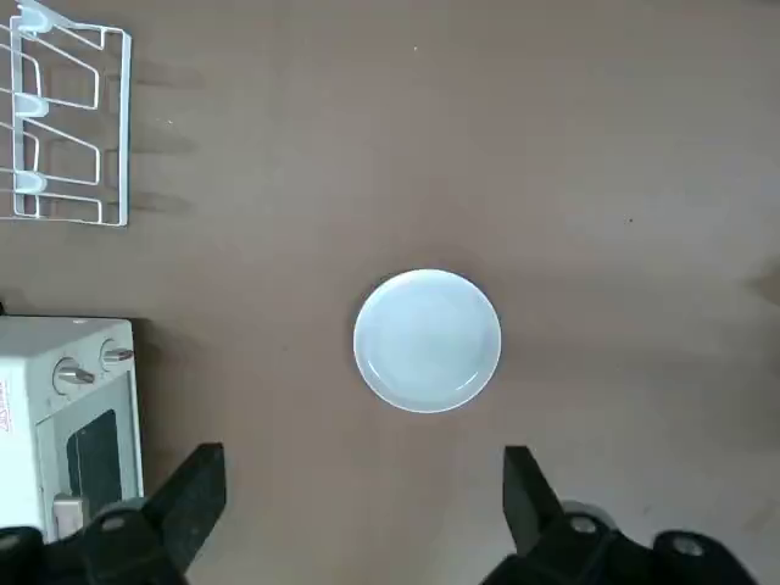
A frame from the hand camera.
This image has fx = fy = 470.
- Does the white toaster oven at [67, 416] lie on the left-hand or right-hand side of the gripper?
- Left.
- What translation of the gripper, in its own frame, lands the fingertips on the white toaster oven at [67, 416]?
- Left: 12.6 inches, down: 4.1 inches and forward: 11.5 inches.
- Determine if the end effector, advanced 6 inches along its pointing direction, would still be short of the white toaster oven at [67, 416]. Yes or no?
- Yes.
